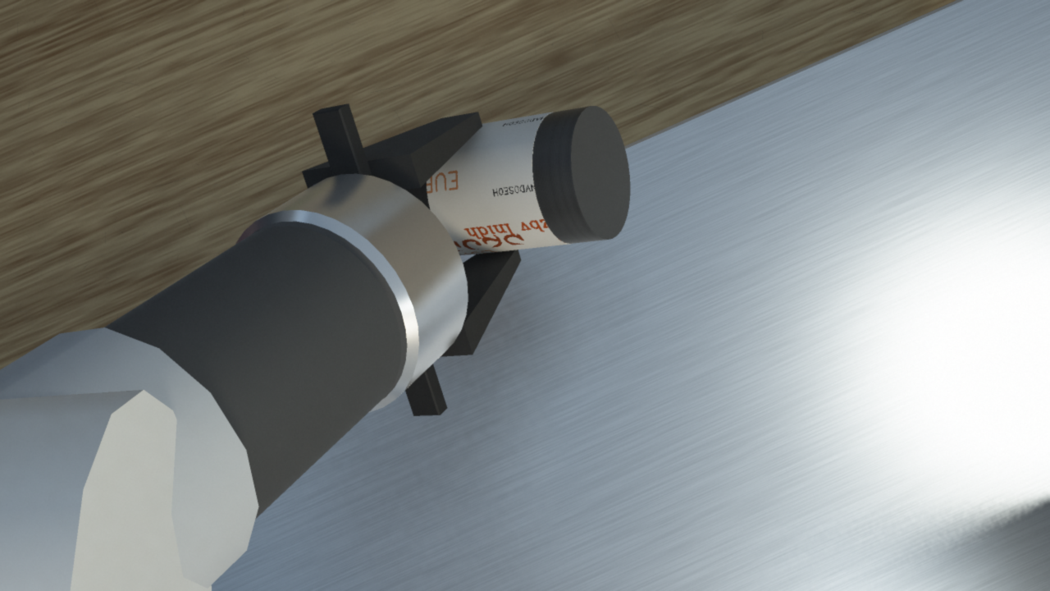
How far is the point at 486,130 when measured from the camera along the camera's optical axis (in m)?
0.445

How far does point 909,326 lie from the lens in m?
0.684

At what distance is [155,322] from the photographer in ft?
1.000

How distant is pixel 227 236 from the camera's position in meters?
1.436

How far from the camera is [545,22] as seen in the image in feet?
4.775

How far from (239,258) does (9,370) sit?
0.240ft

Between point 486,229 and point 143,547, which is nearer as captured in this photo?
point 143,547

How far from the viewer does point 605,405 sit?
681 millimetres

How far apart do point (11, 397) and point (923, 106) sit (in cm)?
55.7

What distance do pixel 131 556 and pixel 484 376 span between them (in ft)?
1.461

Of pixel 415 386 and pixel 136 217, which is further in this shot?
pixel 136 217

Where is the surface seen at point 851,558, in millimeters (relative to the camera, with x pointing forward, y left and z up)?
(673, -177, -142)

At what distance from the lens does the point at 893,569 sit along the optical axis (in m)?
0.673

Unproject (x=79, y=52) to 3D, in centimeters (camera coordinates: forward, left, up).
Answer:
(145.6, 52.2, 28.5)

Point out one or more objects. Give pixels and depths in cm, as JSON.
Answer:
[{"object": "bottle", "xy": [533, 183], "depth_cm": 42.6}]

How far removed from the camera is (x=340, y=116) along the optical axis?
382 millimetres

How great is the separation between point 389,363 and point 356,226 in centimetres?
4.0

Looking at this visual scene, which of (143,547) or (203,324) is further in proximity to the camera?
(203,324)
